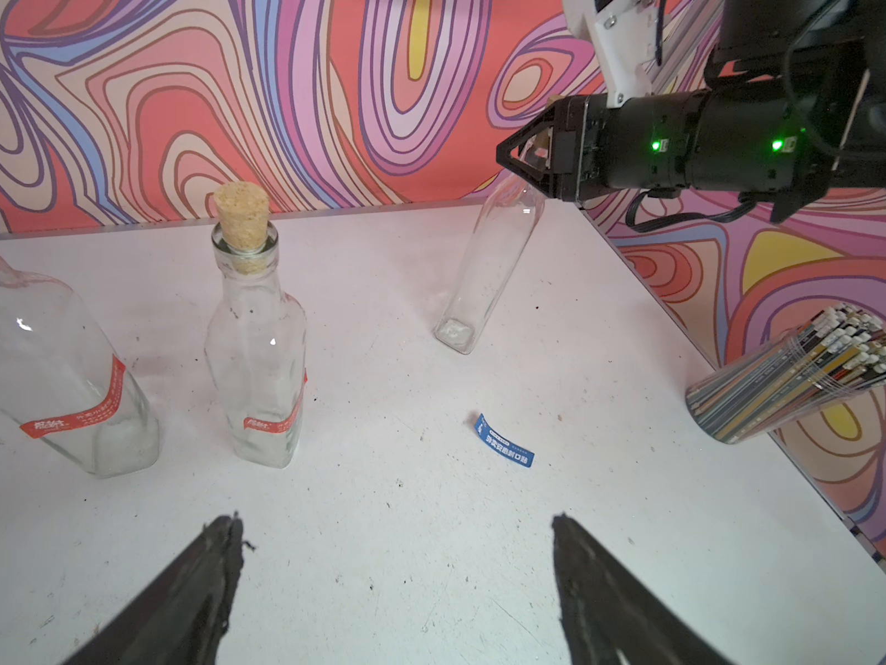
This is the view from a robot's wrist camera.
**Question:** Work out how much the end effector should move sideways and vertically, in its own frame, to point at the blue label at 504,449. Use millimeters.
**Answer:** 133mm right, then 225mm down

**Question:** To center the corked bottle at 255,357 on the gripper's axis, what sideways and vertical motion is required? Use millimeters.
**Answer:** 79mm left, then 27mm down

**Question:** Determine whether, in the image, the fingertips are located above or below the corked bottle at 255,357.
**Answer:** below

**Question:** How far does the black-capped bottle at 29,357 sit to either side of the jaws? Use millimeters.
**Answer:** 193mm left

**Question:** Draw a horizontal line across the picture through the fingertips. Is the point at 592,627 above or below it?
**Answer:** below

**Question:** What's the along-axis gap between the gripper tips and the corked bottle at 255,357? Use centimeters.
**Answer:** approximately 12.7cm

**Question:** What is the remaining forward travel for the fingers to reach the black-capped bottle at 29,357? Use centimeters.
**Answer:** approximately 10.8cm

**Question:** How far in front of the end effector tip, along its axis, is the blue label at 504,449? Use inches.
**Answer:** approximately 10.3in

